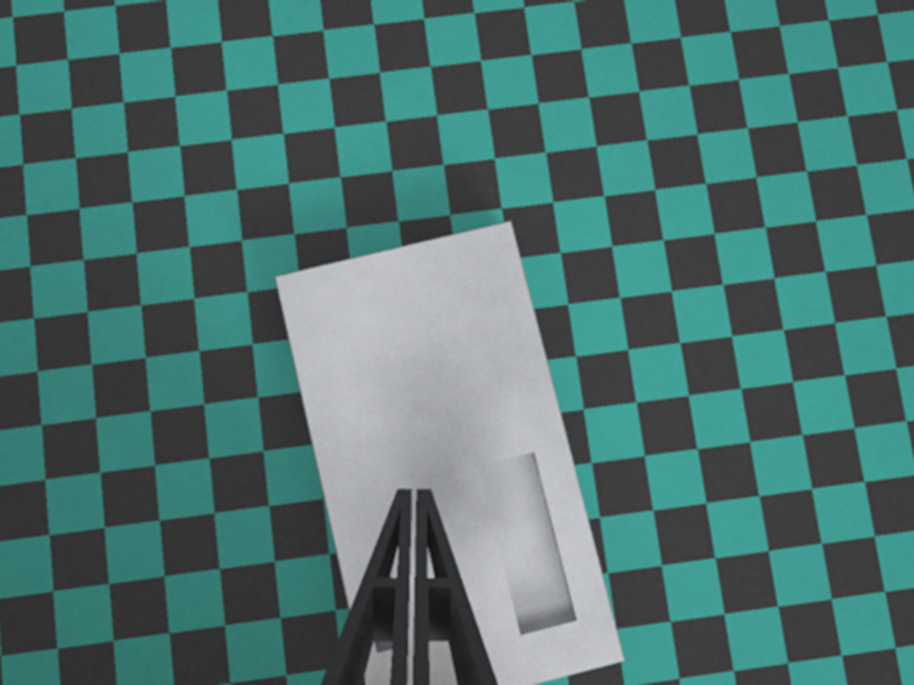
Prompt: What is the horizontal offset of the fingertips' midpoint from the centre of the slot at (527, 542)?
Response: 4.7 cm

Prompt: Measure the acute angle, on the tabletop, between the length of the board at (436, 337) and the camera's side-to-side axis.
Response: 76 deg

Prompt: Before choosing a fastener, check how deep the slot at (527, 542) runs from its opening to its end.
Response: 0.7 cm

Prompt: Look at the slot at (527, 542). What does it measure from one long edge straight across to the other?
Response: 1.9 cm

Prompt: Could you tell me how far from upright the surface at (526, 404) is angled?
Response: 90 deg

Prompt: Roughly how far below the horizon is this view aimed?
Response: 85 deg

